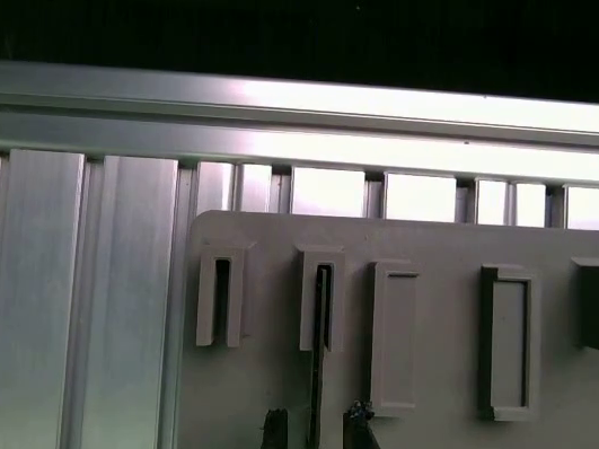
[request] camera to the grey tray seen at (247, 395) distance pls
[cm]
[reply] In this image, the depth of the grey tray seen at (247, 395) is roughly 17.7 cm.
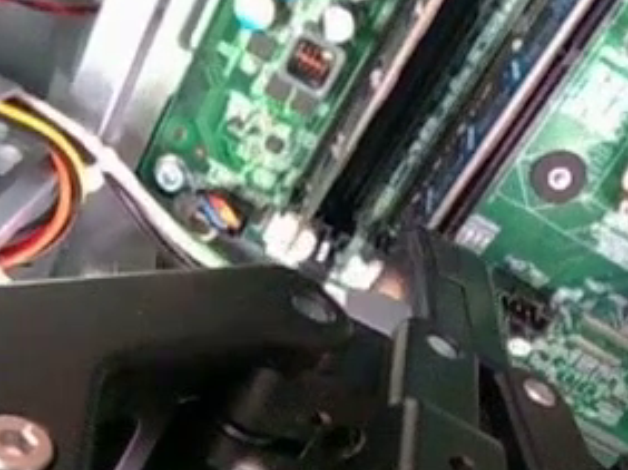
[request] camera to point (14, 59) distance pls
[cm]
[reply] In this image, the depth of point (14, 59) is roughly 21.1 cm.
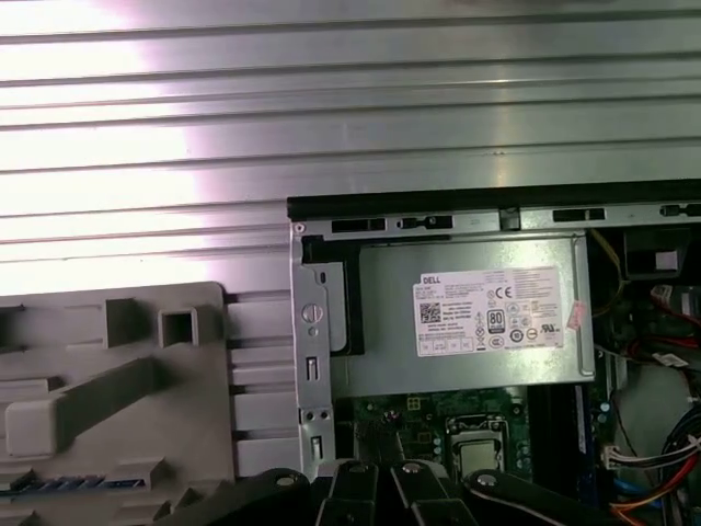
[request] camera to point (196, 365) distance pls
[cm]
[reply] In this image, the depth of point (196, 365) is roughly 36.9 cm.
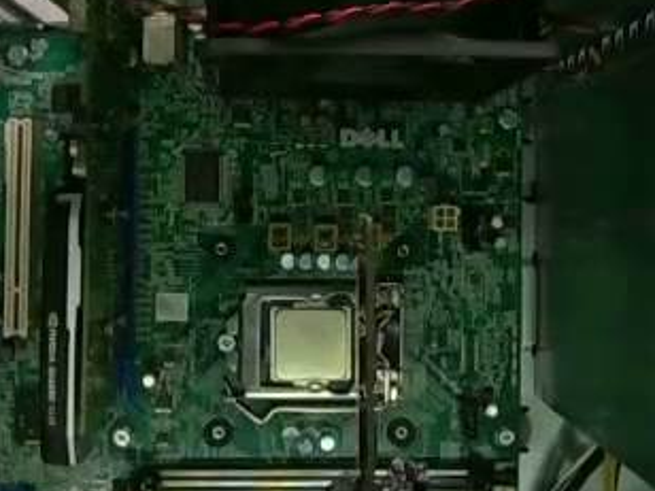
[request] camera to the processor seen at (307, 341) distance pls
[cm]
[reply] In this image, the depth of the processor seen at (307, 341) is roughly 34.6 cm.
